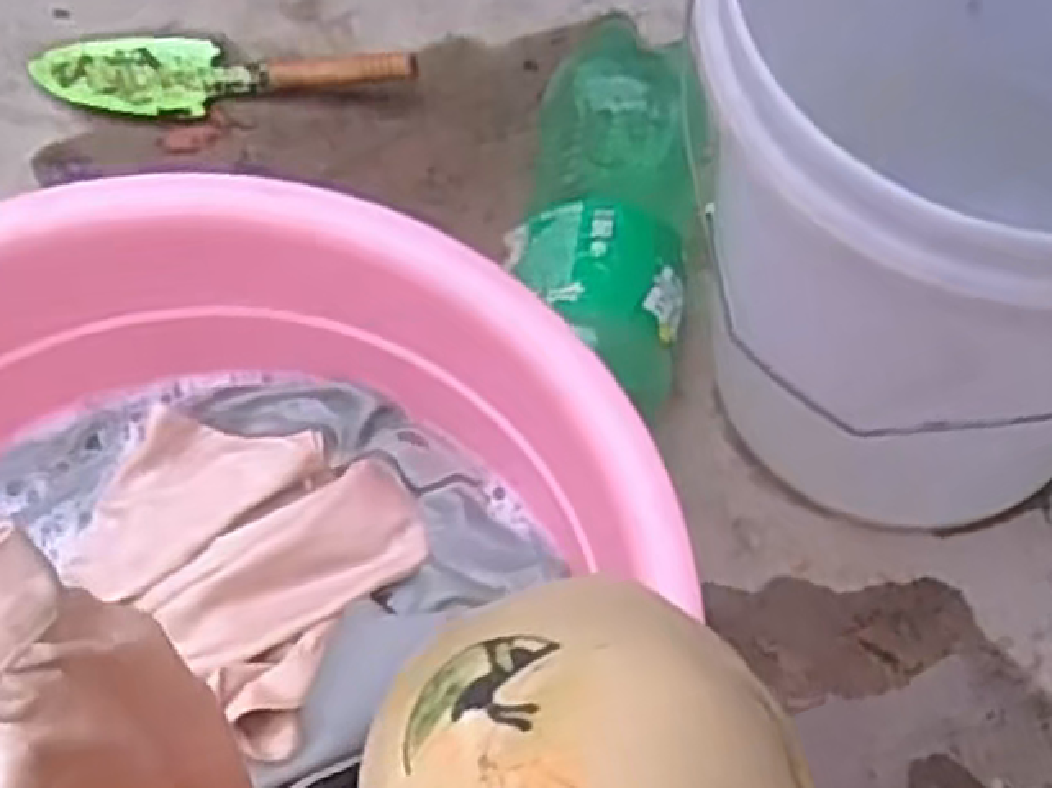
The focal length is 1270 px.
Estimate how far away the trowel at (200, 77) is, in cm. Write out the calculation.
Opposite edges: (30, 77), (416, 77)
Physical size: about 26.8 cm
Size in the image = 416 - 30 = 386 px
Distance from the camera = focal length * physical size / size in the image = 1270 * 26.8 / 386 = 88.2 cm
